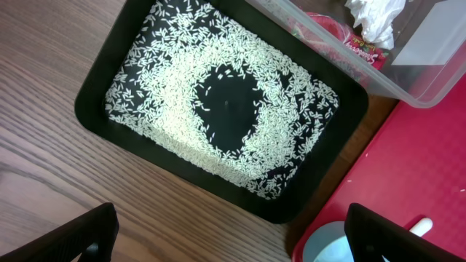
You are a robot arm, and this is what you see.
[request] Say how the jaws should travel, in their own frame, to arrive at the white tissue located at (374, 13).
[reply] Right by 15.0 cm, up by 7.6 cm and forward by 20.7 cm.
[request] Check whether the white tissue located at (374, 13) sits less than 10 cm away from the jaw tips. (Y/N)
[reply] N.
